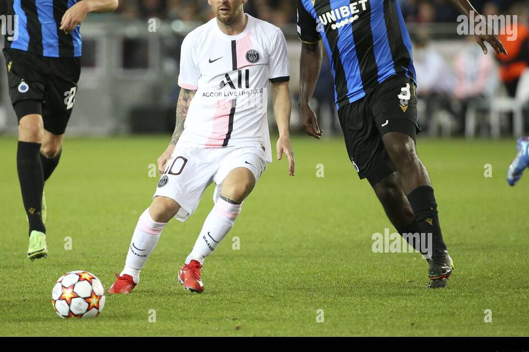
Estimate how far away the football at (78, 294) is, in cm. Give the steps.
Opposite edges: (51, 294), (105, 294)
True size ≈ 27.6 cm
Size in pixels = 105 − 51 = 54 px
Focal length ≈ 2110 px
Depth = focal length × true size / size in pixels = 2110 × 27.6 / 54 = 1078.4 cm
